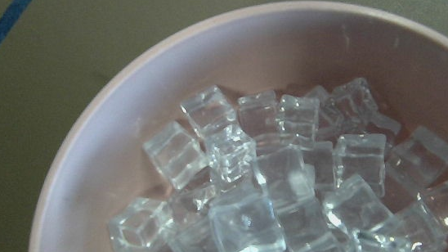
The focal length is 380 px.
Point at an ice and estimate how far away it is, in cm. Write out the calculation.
Location: (174, 151)
Edge pixels: (159, 133), (193, 175)
Apparent span = √((193 - 159)² + (175 - 133)²) = 54 px
True span ≈ 2.7 cm
Distance from the camera = focal length × true span / apparent span = 380 × 2.7 / 54 = 19.0 cm
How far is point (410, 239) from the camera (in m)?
0.178
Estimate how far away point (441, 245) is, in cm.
18.1
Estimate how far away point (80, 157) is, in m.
0.144
